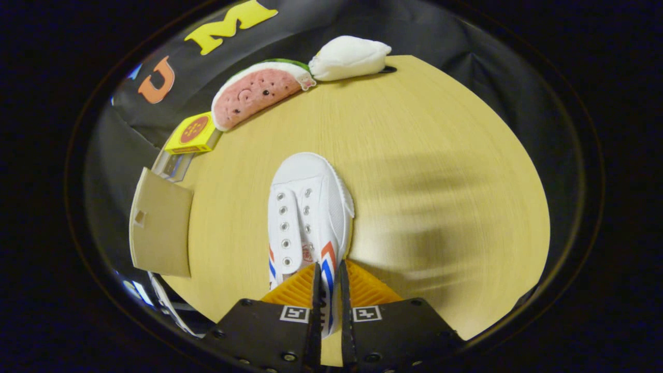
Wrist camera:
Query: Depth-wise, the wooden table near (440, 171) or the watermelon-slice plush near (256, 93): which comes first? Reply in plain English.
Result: The wooden table.
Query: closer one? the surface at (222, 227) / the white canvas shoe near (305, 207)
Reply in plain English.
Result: The white canvas shoe near (305, 207), by the look of it.
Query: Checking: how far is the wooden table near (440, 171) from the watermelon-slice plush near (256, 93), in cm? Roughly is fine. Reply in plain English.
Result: That's roughly 40cm.
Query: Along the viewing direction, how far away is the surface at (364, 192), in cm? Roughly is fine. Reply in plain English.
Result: Roughly 18cm.
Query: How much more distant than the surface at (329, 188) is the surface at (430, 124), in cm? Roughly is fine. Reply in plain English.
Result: 3cm behind.
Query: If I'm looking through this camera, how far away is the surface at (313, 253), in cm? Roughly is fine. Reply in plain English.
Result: Somewhere near 14cm.
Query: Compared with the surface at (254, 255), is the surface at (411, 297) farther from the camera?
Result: no
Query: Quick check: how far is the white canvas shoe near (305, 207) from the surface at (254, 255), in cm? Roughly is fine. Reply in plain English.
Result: I get 12cm.
